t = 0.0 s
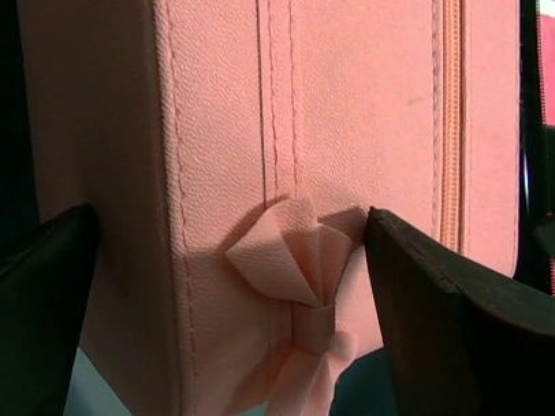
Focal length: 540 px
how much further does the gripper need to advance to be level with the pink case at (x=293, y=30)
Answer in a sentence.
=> The along-axis distance from the fingertips to the pink case at (x=293, y=30) works out to 2.6 centimeters.
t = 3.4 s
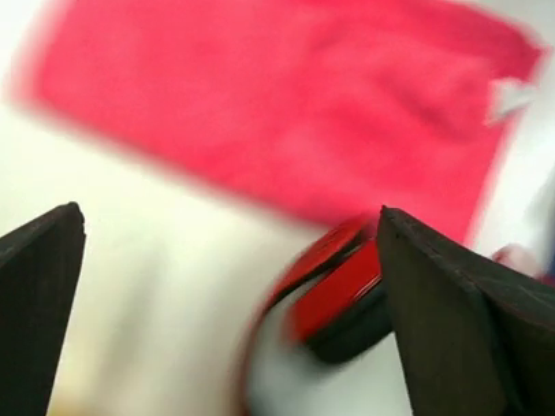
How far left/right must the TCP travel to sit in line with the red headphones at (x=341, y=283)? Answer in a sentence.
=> The left/right gap between the gripper fingers and the red headphones at (x=341, y=283) measures 4.9 centimeters right.
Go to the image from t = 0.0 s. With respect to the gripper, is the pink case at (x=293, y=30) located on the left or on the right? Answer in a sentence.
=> In the photo, the pink case at (x=293, y=30) is found to the right of the gripper.
